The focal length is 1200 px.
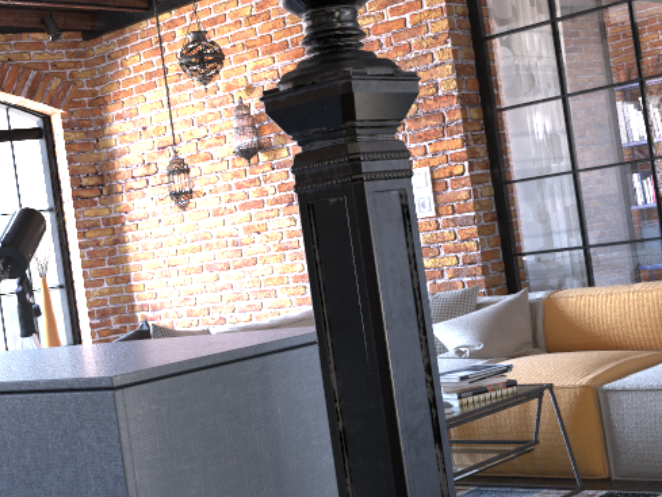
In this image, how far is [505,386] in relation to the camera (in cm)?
409

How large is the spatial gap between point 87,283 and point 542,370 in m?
4.04

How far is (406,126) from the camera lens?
20.7ft

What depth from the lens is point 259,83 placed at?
275 inches

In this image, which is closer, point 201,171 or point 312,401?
point 312,401

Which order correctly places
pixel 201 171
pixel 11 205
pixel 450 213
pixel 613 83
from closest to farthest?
pixel 613 83
pixel 450 213
pixel 201 171
pixel 11 205

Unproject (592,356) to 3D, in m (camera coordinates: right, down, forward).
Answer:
(1.05, 0.43, 4.80)

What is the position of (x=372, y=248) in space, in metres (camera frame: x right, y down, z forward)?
(0.07, 0.00, 1.92)

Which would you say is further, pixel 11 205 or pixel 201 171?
pixel 11 205

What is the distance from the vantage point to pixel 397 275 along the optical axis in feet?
6.47

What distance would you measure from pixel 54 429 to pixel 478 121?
441cm

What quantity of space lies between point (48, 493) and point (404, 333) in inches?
26.6

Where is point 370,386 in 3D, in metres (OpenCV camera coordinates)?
(0.06, 0.22, 1.95)

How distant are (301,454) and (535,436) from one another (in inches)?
84.2

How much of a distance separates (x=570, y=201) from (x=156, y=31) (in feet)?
9.93

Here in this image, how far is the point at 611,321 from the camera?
517 centimetres

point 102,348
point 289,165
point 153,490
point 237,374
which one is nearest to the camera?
point 153,490

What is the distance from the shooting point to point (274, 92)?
1.98 m

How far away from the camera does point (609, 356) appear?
4.79 meters

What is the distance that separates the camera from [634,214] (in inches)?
224

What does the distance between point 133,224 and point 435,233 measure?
2.47 metres

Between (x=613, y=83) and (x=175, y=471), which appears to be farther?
(x=613, y=83)

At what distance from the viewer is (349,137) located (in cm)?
194
